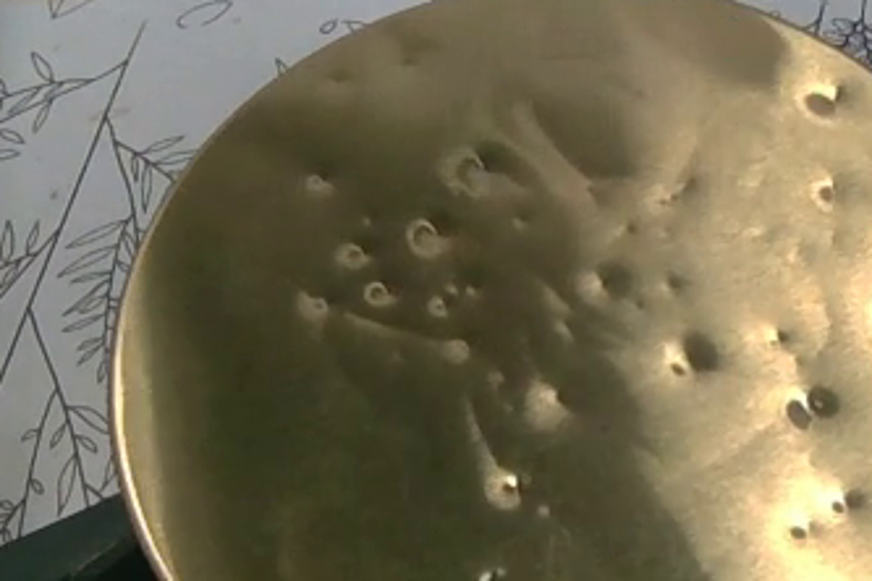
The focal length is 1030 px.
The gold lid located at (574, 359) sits 64 millimeters from the gripper's fingertips.
